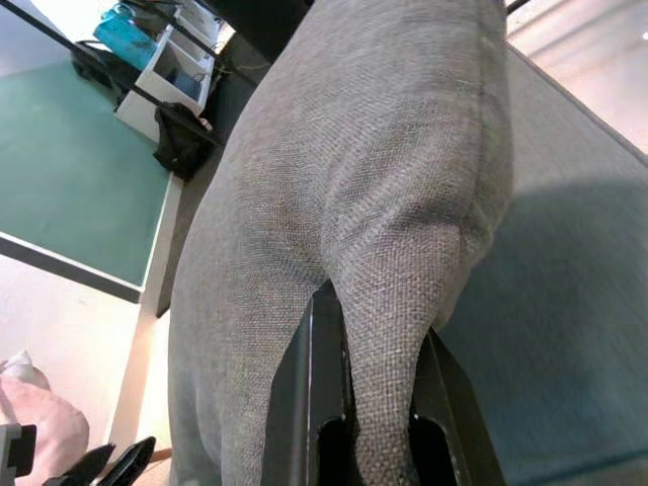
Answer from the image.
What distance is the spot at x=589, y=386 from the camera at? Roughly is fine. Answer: 0.23 meters
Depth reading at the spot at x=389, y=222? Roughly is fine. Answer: 0.08 meters
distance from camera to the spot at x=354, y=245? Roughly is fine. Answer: 0.09 meters
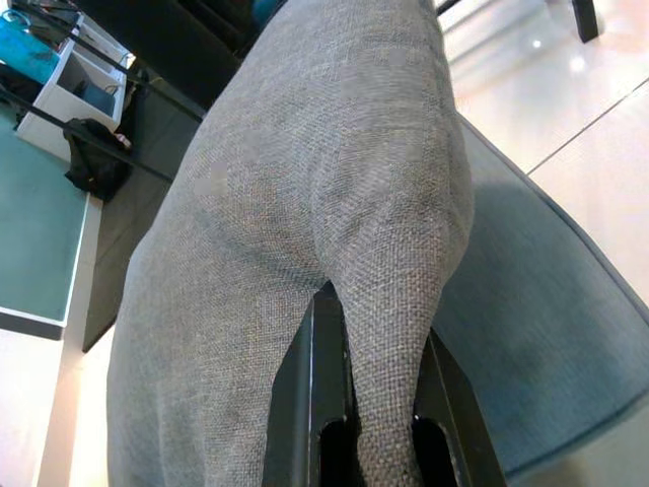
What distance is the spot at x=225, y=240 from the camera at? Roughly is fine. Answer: 0.14 meters
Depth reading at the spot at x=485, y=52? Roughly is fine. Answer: 0.90 meters
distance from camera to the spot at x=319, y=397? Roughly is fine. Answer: 0.06 meters
